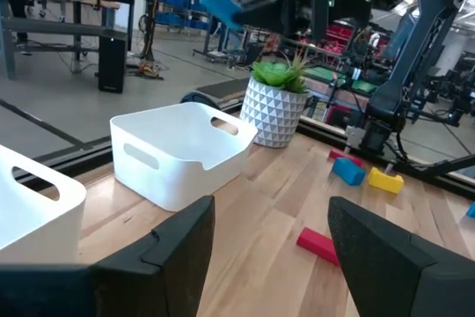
Would the gripper have to move left or right to meet the red bar at pixel (312, 241)? Reply in plain English. -> The red bar at pixel (312, 241) is positioned to the gripper's right.
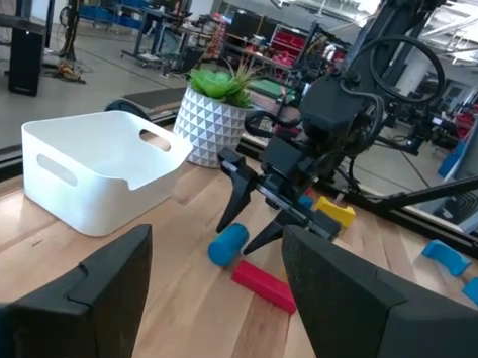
Would the gripper have to move left or right to meet the white bin at pixel (100, 176)? Reply in plain English. -> The white bin at pixel (100, 176) is positioned to the gripper's left.
